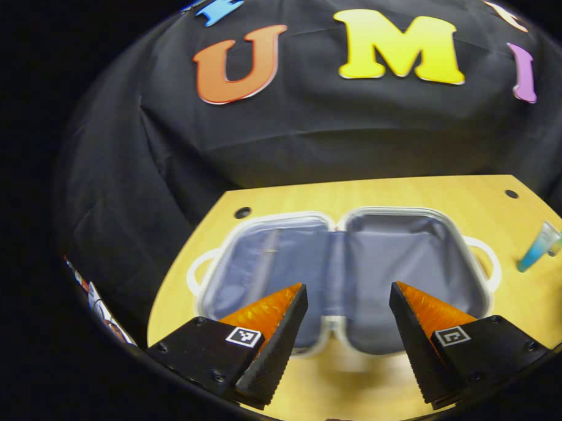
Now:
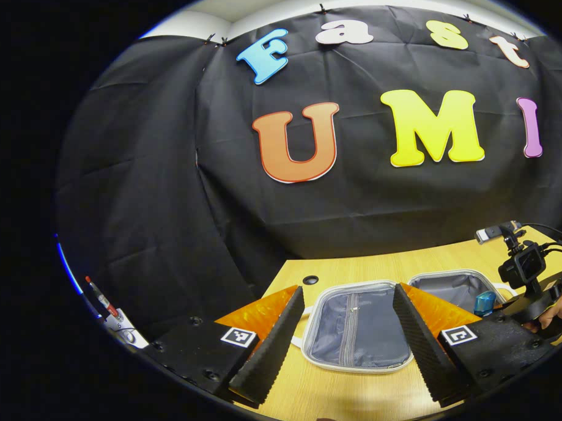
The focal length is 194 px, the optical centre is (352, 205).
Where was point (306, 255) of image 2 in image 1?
[244, 183]
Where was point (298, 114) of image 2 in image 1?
[241, 39]
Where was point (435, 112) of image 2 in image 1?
[402, 30]
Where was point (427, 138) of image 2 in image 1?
[389, 52]
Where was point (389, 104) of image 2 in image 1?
[344, 20]
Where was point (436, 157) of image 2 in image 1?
[400, 72]
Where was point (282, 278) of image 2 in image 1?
[216, 213]
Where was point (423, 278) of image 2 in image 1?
[370, 214]
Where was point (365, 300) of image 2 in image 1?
[287, 239]
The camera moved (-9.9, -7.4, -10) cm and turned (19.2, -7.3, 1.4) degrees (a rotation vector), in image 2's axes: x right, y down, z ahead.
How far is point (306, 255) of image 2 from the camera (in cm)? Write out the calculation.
In image 1: (244, 183)
Lens distortion: too large to triangulate
Depth ≈ 68.5 cm
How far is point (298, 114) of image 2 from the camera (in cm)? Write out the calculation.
In image 1: (241, 39)
Lens distortion: too large to triangulate
Depth ≈ 54.4 cm
